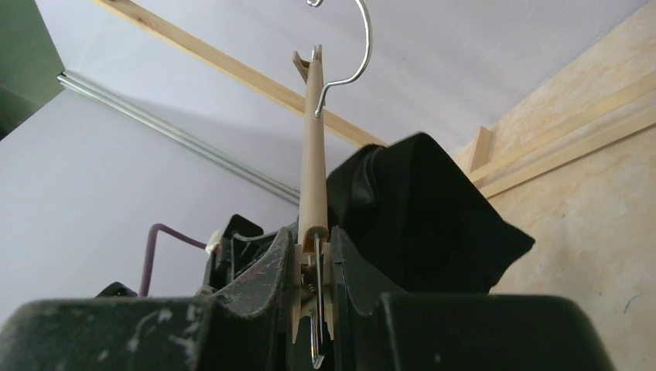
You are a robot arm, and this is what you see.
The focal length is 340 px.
> Depth of the spot at <415, 185> from the viewer? I need it in metres. Tell me briefly.
Approximately 0.213 m.
> How far is the spot at <500, 266> from where the picture was taken? I need it in metres. Tell me briefly.
0.217 m or so.
> From the camera's point of view, how much farther is the spot at <604, 232> than the spot at <312, 273>? I need it in metres. Tell me briefly.
Close to 0.150 m.
